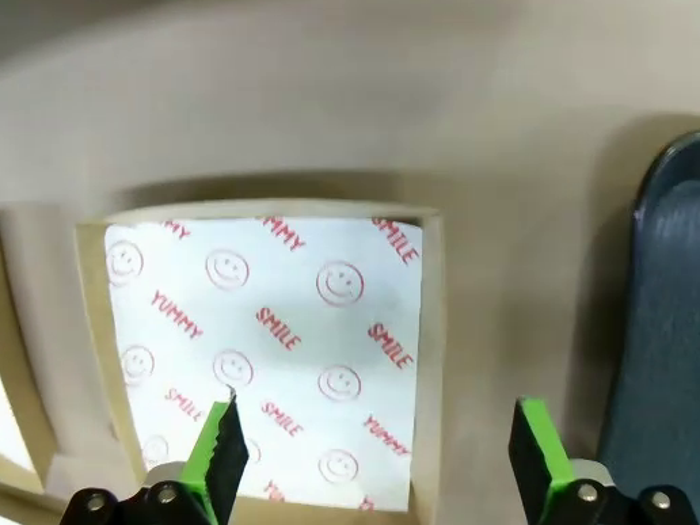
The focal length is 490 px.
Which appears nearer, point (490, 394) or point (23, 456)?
point (490, 394)

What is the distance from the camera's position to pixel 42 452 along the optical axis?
0.220 m

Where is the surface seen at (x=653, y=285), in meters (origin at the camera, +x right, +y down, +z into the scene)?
(0.116, 0.008, 0.165)

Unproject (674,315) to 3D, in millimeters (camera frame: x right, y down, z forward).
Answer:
(129, 20, 166)

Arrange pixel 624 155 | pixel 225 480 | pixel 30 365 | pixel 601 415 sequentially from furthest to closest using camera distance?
pixel 30 365
pixel 601 415
pixel 624 155
pixel 225 480

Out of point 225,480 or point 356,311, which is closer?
point 225,480

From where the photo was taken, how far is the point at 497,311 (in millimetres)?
179

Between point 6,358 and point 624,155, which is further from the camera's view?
point 6,358

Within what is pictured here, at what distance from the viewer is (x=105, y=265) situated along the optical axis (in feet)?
0.583

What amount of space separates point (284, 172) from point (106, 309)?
0.090m

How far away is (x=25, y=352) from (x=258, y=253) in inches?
5.91

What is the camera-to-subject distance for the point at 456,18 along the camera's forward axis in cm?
15.2

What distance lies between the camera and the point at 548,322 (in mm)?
178

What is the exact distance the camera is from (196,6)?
16.1 cm

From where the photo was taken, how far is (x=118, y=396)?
0.620ft

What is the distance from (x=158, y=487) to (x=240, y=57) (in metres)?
0.142

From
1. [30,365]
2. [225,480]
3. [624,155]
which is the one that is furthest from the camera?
[30,365]

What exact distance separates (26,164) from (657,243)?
267 millimetres

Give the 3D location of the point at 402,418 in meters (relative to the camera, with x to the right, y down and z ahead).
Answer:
(0.021, 0.064, 0.194)

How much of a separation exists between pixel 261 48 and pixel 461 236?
99mm

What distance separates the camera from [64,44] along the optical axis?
6.72 inches

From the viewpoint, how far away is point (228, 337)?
0.197 metres

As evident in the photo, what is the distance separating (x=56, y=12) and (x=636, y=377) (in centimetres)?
29.1
